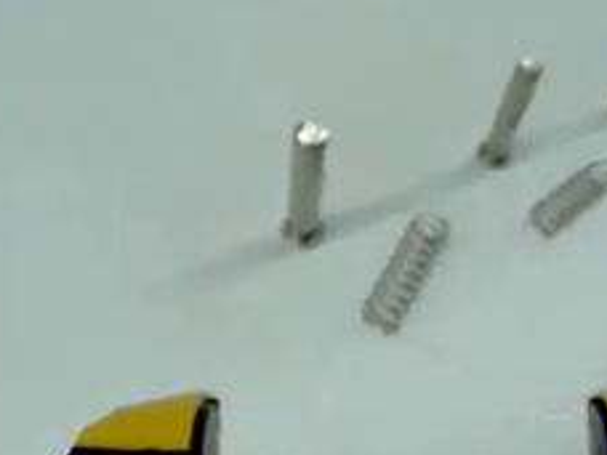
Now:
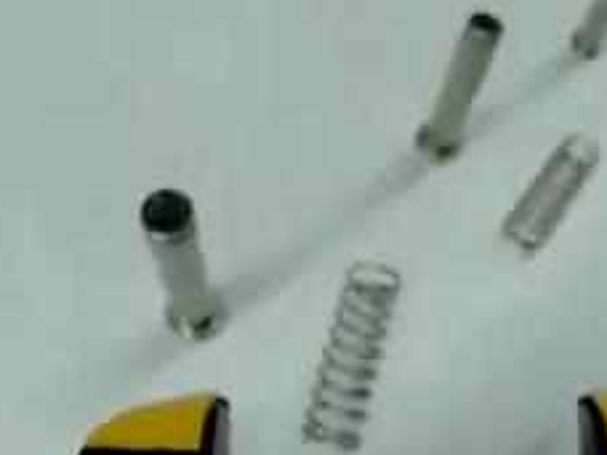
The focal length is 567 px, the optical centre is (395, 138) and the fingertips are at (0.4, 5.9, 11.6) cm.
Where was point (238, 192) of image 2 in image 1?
[343, 164]
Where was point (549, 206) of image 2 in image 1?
[568, 207]
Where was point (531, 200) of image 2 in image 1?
[553, 200]
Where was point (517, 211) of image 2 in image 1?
[542, 206]
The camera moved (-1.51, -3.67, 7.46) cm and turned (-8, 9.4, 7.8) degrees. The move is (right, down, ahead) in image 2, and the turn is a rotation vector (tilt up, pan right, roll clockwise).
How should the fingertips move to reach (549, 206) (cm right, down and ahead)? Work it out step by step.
Match in image 1: (568, 207)
Lens distortion: small
Corrected for the turn = (568, 207) rotated by (8, -9.4, -7.8) degrees = (472, 110)
Shift in y = 110 - 206 = -96 px
Pixels from centre = 110 - 138 = -28 px
Depth = (focal length · move down - pixels from centre · move ahead) / shift = (567 · (-3.67) - (-28) · 7.46) / (-96) = (-2080.89 - (-208.88)) / (-96) = -1872.01 / (-96) = 19.5 cm
Right of the camera ≈ 5.5 cm
Down from the camera ≈ 2.4 cm
From the fingertips = (right, down, depth) - fingertips = (5.5, 2.4, 19.5) - (0.4, 5.9, 11.6) = (5.1, -3.5, 7.9) cm
Is that point where the fingertips would close? no
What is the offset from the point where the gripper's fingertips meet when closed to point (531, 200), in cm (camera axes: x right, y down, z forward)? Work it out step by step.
Match in image 1: (553, 200)
Lens distortion: small
Corrected for the turn = (553, 200) rotated by (8, -9.4, -7.8) degrees = (457, 105)
Shift in y = 105 - 200 = -95 px
Pixels from centre = 105 - 138 = -33 px
Depth = (focal length · move down - pixels from centre · move ahead) / shift = (567 · (-3.67) - (-33) · 7.46) / (-95) = (-2080.89 - (-246.18)) / (-95) = -1834.71 / (-95) = 19.3 cm
Right of the camera = (x - centre x) · depth / focal length = (531 - 395) · 19.3 / 567 = 4.6 cm
Down from the camera = (y - centre y) · depth / focal length = (200 - 138) · 19.3 / 567 = 2.1 cm
From the fingertips = (right, down, depth) - fingertips = (4.6, 2.1, 19.3) - (0.4, 5.9, 11.6) = (4.2, -3.8, 7.7) cm
Is that point where the fingertips would close? no
